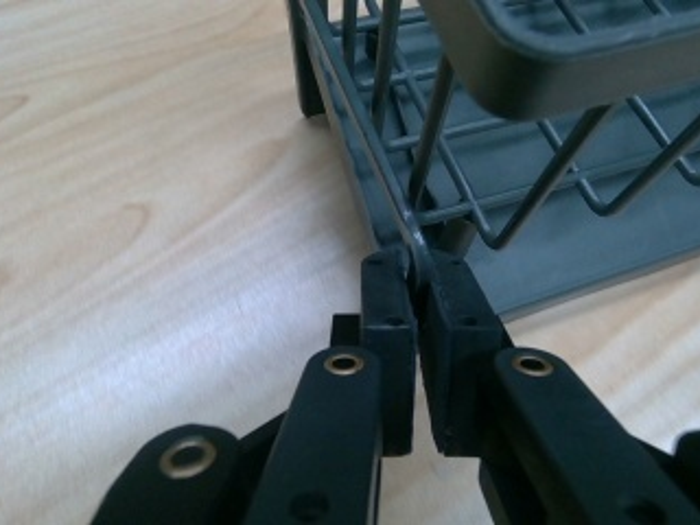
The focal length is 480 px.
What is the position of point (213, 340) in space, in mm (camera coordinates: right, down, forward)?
(-39, 22, 136)

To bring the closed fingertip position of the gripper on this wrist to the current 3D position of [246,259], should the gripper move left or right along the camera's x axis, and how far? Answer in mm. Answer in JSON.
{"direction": "left", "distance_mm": 45}

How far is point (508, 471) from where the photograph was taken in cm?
6.8

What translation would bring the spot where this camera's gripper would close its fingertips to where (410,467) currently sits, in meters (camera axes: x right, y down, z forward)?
(0.003, 0.046, 0.011)

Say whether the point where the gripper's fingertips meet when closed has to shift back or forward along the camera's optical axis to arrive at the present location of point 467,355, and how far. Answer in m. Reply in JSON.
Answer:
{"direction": "back", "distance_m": 0.038}

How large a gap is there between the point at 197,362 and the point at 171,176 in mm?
64

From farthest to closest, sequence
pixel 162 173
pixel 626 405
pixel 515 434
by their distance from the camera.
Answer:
pixel 162 173 → pixel 626 405 → pixel 515 434

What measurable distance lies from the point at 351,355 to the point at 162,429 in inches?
3.11

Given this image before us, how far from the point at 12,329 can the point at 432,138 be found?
5.03 inches

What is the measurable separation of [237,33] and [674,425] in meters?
0.200

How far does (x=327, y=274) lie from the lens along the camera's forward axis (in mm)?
146

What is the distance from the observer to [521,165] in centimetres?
14.1

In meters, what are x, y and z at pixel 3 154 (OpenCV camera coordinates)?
(-0.115, -0.036, 0.159)

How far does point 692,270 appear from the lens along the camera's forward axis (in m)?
0.150

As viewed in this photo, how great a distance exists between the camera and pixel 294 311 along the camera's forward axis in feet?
0.461

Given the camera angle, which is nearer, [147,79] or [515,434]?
[515,434]

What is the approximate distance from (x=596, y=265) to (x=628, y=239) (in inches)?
0.65

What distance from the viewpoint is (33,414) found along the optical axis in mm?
126

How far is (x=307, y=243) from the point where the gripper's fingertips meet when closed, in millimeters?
47

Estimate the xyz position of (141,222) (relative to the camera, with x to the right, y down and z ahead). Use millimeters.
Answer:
(-66, -13, 151)

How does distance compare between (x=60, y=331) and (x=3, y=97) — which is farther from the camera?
(x=3, y=97)

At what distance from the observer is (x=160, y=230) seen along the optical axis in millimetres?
150

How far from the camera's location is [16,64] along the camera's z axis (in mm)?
176

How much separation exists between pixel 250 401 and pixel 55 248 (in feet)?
0.252

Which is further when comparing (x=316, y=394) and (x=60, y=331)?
(x=60, y=331)

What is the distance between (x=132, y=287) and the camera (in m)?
0.142

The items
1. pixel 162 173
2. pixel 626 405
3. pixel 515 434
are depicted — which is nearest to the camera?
pixel 515 434
